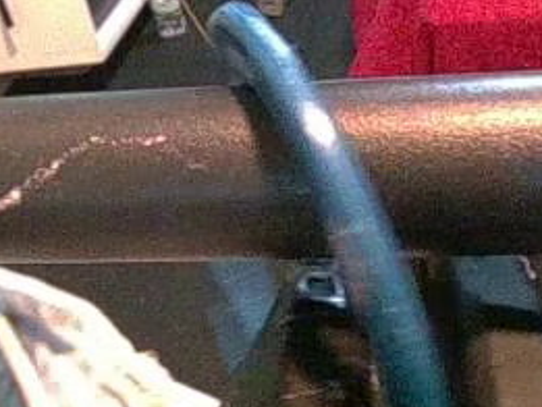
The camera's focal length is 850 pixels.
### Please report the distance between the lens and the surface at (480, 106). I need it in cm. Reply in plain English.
Relative to the camera, the surface at (480, 106) sits at a depth of 8.6 cm.

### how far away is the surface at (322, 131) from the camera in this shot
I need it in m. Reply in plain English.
Looking through the camera, the surface at (322, 131) is about 0.078 m away.

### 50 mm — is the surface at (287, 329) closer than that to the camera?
No

